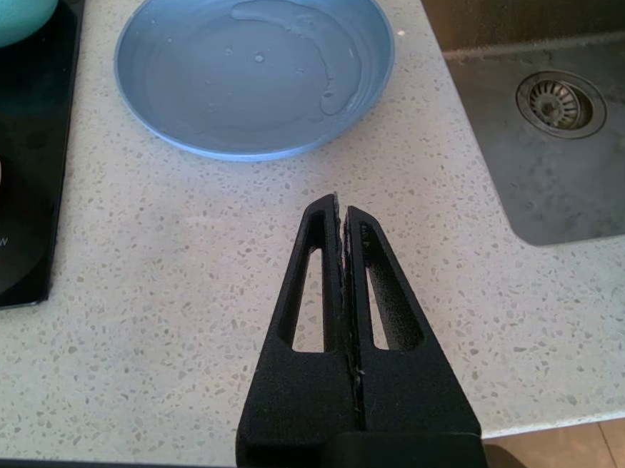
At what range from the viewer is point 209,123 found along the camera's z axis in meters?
0.34

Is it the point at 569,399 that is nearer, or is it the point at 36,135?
the point at 569,399

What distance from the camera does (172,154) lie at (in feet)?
1.09

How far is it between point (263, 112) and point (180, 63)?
3.31 inches

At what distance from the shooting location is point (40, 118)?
34.8 centimetres

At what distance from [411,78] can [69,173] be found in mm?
267

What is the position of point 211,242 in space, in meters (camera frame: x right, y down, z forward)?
(-0.066, 0.005, 0.300)

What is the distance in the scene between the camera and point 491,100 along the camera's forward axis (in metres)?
0.65

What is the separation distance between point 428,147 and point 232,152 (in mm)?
139

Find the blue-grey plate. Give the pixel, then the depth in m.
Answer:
(253, 63), 0.368 m

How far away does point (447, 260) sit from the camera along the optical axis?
0.967ft

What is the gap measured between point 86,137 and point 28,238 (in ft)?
0.29

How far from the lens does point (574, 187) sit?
58.2 cm

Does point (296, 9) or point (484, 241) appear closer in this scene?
point (484, 241)

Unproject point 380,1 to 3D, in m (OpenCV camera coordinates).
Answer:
(0.060, -0.205, 0.411)

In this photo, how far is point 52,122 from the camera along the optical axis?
0.35 meters

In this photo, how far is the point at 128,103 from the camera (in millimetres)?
315
